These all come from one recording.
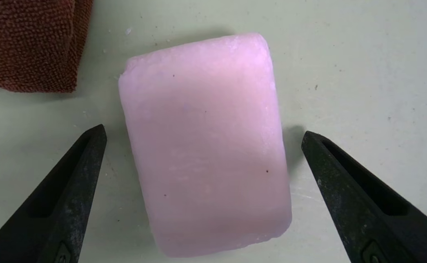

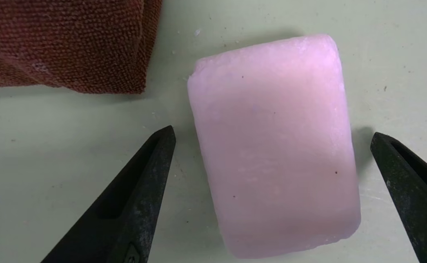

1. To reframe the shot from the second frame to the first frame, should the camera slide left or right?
Right.
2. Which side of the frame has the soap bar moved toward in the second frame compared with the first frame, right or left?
Right.
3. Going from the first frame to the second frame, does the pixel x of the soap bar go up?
Yes.
